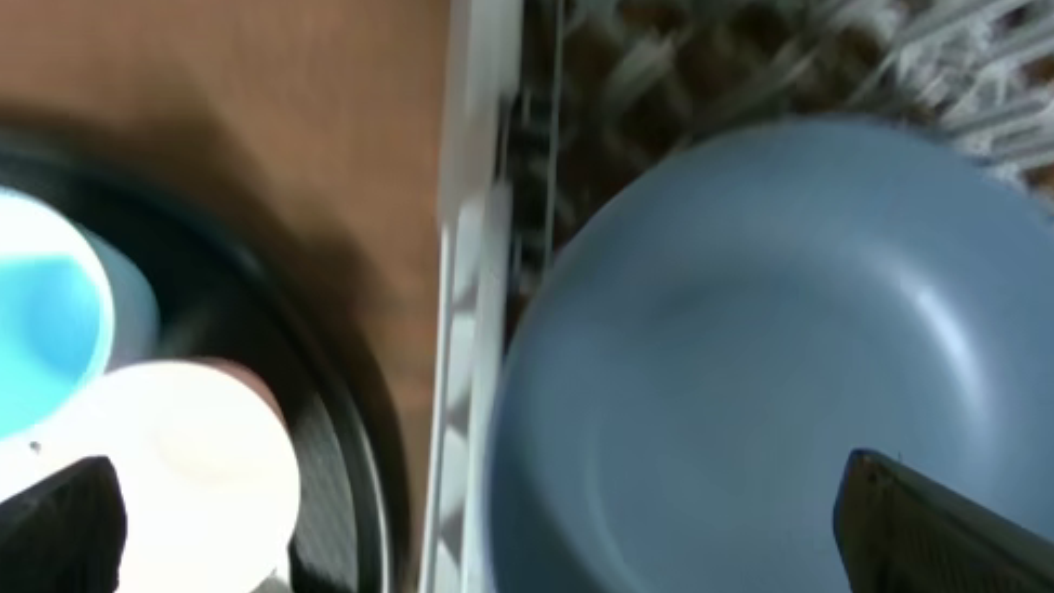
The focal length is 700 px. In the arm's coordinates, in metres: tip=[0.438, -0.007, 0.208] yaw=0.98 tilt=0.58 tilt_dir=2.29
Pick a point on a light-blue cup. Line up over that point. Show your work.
Light-blue cup: pixel (5, 306)
Spot straight below the gripper: (398, 396)
Error right in the picture: about -0.153 m
Error up in the picture: about 0.036 m
Picture right, in the arm's axes = (cos(yaw), sin(yaw)) = (cos(0.98), sin(0.98)) = (0.557, 0.830)
Picture up, in the arm's axes = (-sin(yaw), cos(yaw)) = (-0.830, 0.557)
Move = error right * picture right + error up * picture up = -0.153 * (0.557, 0.830) + 0.036 * (-0.830, 0.557) = (-0.115, -0.107) m
New position = tip + move = (0.438, -0.007) + (-0.115, -0.107) = (0.323, -0.114) m
Distance to move = sqrt((-0.115)^2 + (-0.107)^2) = 0.157 m
Lined up before the move (within 0.02 m)? 0.157 >= 0.02, so no
